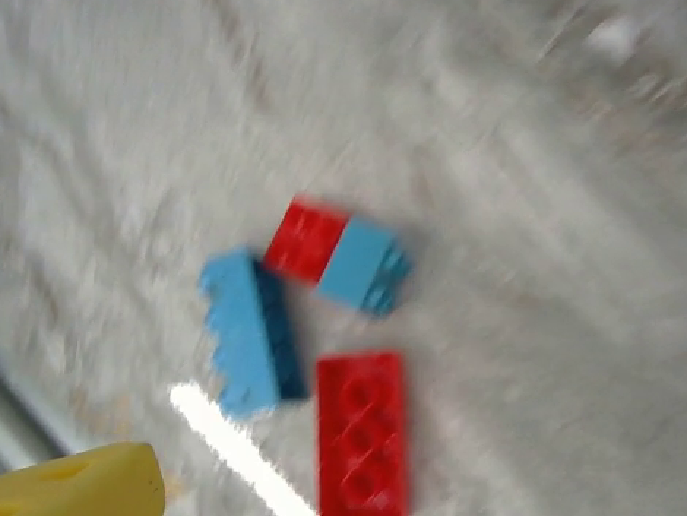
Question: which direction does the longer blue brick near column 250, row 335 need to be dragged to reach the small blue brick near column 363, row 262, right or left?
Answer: Right

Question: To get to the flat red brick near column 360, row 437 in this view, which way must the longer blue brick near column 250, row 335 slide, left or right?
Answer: Right

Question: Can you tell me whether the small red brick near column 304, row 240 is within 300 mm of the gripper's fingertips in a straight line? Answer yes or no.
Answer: Yes

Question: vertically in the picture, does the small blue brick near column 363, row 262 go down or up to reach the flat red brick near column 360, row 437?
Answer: Down

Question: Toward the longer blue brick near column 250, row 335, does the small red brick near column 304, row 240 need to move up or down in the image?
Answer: Down

